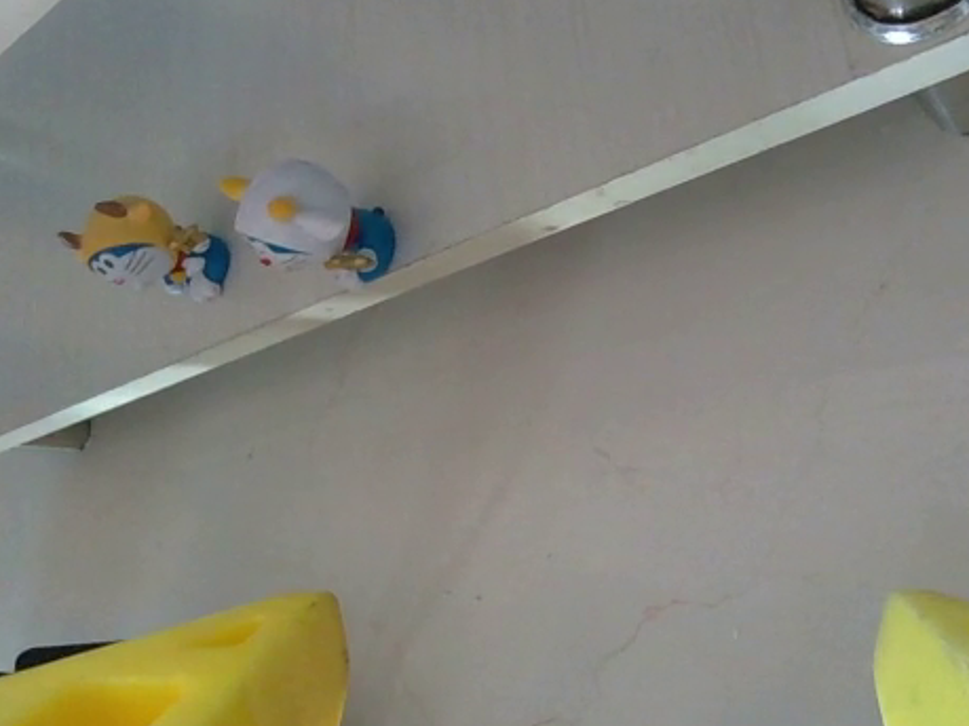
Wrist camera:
Question: Is the list [the whitish figurine at (x=296, y=218), the small figurine at (x=131, y=241)] already sorted by image x from smallest to largest, with x growing rightward?
Answer: No

Question: Suppose the whitish figurine at (x=296, y=218) slid a tiny bit right within the picture. Would its on-screen distance from the small figurine at (x=131, y=241) grow?
Answer: Yes

